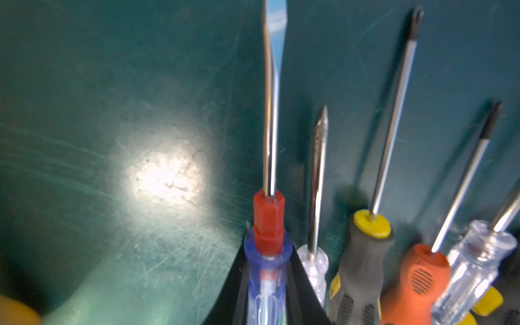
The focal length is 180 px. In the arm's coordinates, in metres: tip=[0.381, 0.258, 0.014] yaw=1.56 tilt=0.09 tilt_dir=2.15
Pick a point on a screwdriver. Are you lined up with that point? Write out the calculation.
Screwdriver: pixel (356, 285)
Spot straight below the gripper: (259, 262)
Offset right in the picture ~ 0.043 m
Offset up in the picture ~ 0.001 m
Picture right, in the arm's axes = (cos(yaw), sin(yaw)) = (cos(1.56), sin(1.56)) = (0.011, 1.000)
Picture up, in the arm's axes = (-sin(yaw), cos(yaw)) = (-1.000, 0.011)
Move = offset right * picture right + offset up * picture up = 0.043 * (0.011, 1.000) + 0.001 * (-1.000, 0.011) = (-0.001, 0.043) m
Target = tip + move = (0.381, 0.258) + (-0.001, 0.043) = (0.380, 0.301) m
Length of the move = sqrt((-0.001)**2 + 0.043**2) = 0.043 m
Lined up (within 0.02 m)? 0.043 >= 0.02, so no
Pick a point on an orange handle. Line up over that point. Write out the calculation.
Orange handle: pixel (407, 302)
Spot straight below the gripper: (259, 262)
Offset right in the picture ~ 0.079 m
Offset up in the picture ~ -0.021 m
Picture right, in the arm's axes = (cos(yaw), sin(yaw)) = (cos(1.56), sin(1.56)) = (0.011, 1.000)
Picture up, in the arm's axes = (-sin(yaw), cos(yaw)) = (-1.000, 0.011)
Move = offset right * picture right + offset up * picture up = 0.079 * (0.011, 1.000) + (-0.021) * (-1.000, 0.011) = (0.022, 0.079) m
Target = tip + move = (0.381, 0.258) + (0.022, 0.079) = (0.403, 0.337) m
Length of the move = sqrt(0.022**2 + 0.079**2) = 0.082 m
Lined up before the move (within 0.02 m)? 0.082 >= 0.02, so no
